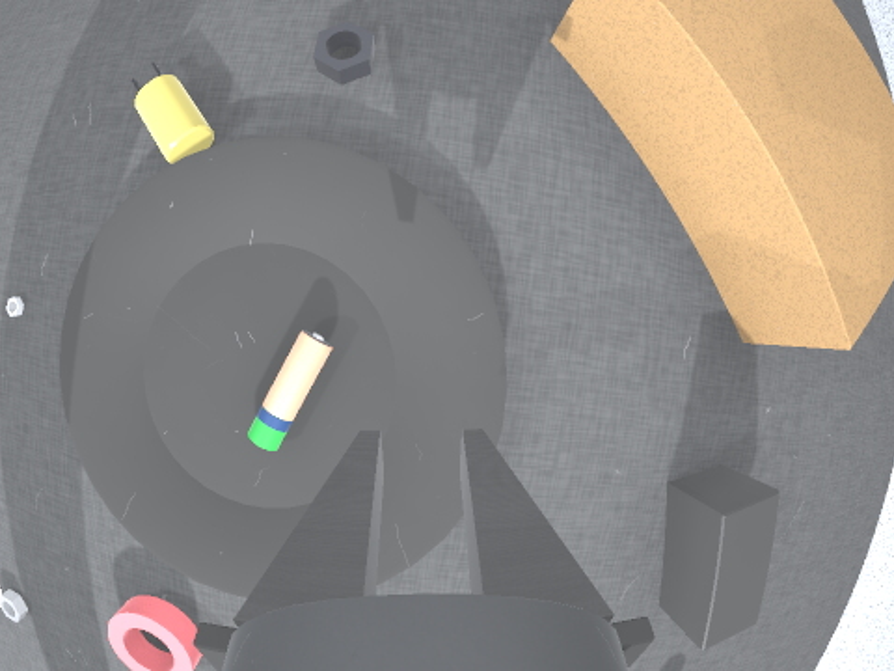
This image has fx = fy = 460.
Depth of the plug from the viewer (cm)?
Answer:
16.1 cm
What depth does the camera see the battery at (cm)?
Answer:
17.3 cm
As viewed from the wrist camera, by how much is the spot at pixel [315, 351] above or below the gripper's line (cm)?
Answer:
up by 0.4 cm
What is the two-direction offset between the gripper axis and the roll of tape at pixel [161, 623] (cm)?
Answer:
left by 13.2 cm and down by 12.0 cm
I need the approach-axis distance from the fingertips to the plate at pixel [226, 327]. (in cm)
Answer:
6.7 cm
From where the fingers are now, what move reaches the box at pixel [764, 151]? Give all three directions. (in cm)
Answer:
right by 12.6 cm, up by 9.2 cm and forward by 4.1 cm
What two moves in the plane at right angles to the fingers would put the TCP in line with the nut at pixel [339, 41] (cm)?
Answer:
left by 3.8 cm and up by 12.8 cm
